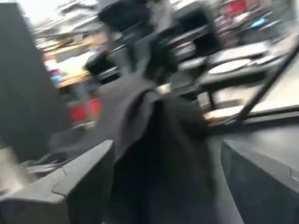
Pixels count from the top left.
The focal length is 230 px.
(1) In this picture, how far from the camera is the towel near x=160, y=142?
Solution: 0.165 meters
